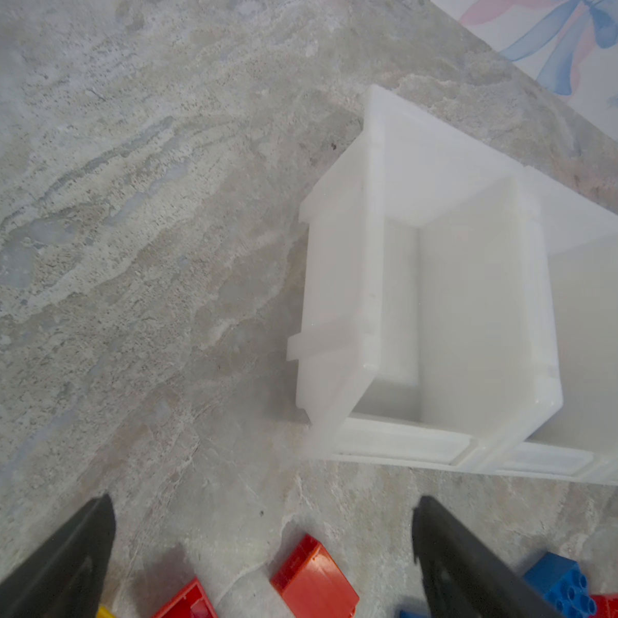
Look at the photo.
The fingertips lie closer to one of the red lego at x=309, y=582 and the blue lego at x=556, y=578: the red lego.
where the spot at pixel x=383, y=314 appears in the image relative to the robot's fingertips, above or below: Above.
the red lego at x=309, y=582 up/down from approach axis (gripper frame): 4.4 inches down.
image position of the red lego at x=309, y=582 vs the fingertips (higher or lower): Lower.
